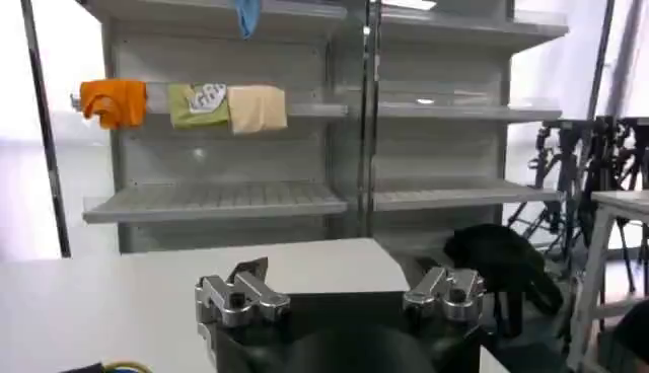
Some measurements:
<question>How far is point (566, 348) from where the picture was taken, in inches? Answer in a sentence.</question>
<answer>The z-distance from the camera to point (566, 348) is 57.9 in.</answer>
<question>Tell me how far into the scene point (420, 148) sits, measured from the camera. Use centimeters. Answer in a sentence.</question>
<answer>Relative to the camera, point (420, 148) sits at a depth of 170.8 cm.</answer>
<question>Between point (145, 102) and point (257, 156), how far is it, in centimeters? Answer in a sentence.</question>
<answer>A string stretched from point (257, 156) to point (145, 102) would measure 54.3 cm.</answer>
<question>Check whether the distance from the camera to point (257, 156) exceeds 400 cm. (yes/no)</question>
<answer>no</answer>
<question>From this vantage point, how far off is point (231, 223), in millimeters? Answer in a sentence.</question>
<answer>Point (231, 223) is at a depth of 1552 mm.</answer>
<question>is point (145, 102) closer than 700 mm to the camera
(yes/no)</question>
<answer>no</answer>
